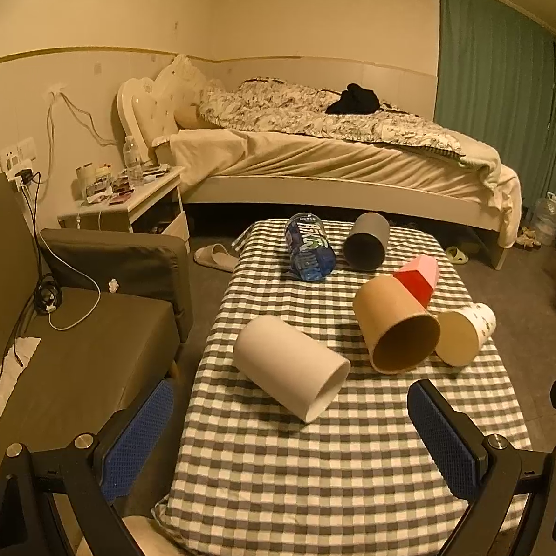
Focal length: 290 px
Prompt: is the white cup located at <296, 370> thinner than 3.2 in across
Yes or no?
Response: yes

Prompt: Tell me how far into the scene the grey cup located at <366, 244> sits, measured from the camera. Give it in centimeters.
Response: 43.8 cm

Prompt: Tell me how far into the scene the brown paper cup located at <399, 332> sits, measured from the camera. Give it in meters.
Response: 0.338 m

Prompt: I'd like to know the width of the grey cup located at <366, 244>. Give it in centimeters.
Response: 6.3 cm

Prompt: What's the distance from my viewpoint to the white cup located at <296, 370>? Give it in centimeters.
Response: 23.8 cm

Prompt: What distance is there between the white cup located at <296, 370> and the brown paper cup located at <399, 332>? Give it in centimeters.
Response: 16.7 cm

